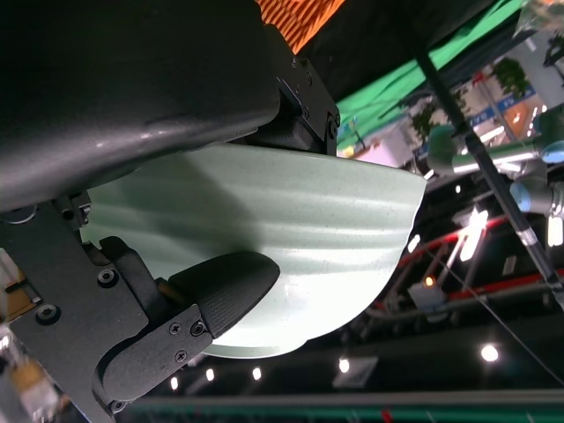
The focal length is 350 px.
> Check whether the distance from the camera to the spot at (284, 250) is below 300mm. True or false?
true
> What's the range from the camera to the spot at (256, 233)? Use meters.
0.108m
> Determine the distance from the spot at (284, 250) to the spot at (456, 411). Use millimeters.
3769mm
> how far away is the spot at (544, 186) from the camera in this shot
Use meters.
1.336m
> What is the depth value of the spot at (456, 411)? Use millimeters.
3073mm
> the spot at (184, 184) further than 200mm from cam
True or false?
false
